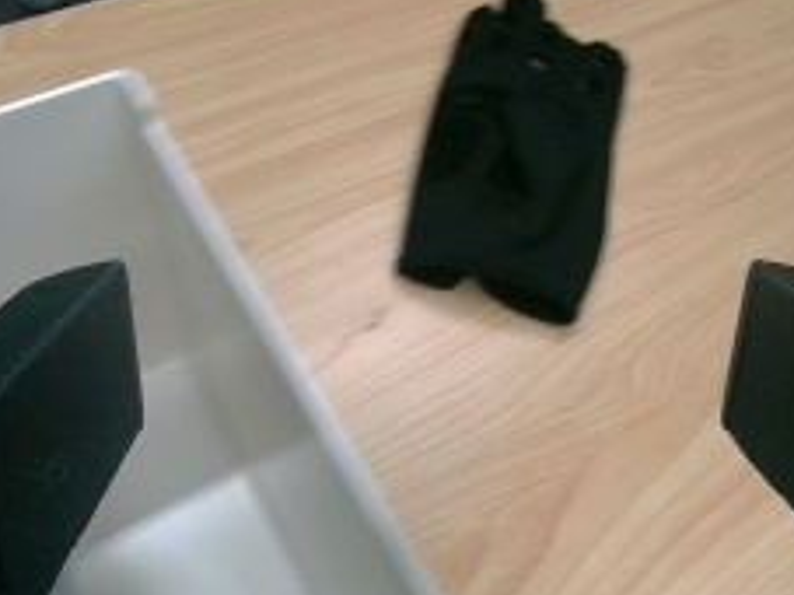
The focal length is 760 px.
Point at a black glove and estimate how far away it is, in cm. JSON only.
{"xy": [505, 222], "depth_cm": 34.5}
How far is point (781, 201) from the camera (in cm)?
39.5
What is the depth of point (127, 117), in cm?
19.1
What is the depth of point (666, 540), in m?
0.296
